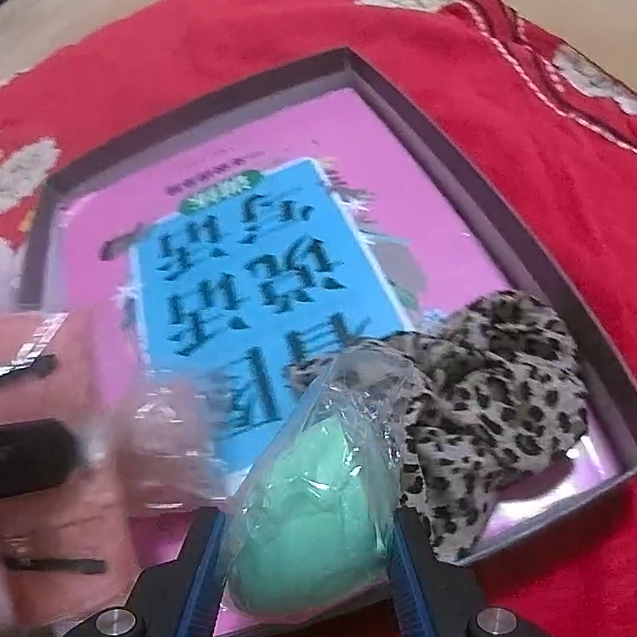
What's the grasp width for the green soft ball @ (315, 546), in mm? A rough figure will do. About 29 mm.
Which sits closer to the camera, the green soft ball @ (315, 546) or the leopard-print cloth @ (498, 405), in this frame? The green soft ball.
